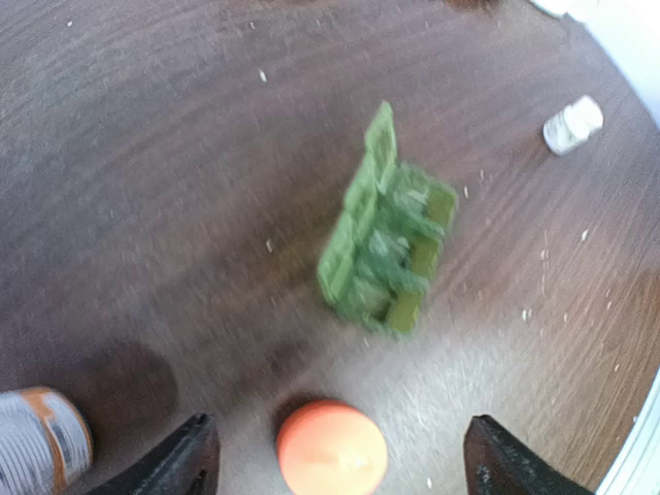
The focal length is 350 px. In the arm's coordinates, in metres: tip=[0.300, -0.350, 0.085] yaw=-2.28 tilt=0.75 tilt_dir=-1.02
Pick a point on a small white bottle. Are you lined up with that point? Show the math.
Small white bottle: pixel (567, 129)
Going straight down, the gripper lands at: (305, 407)
Gap right in the picture ≈ 0.197 m
Gap up in the picture ≈ 0.189 m
Picture right, in the arm's axes = (cos(yaw), sin(yaw)) = (cos(-2.28), sin(-2.28)) = (-0.651, -0.759)
Picture up, in the arm's axes = (-sin(yaw), cos(yaw)) = (0.759, -0.651)
Move = gap right × picture right + gap up × picture up = 0.197 × (-0.651, -0.759) + 0.189 × (0.759, -0.651) = (0.015, -0.273) m
Target = tip + move = (0.300, -0.350) + (0.015, -0.273) = (0.315, -0.623) m
Length of the move = √(0.015² + (-0.273)²) = 0.273 m
Lined up (within 0.02 m)? 0.273 ≥ 0.02, so no
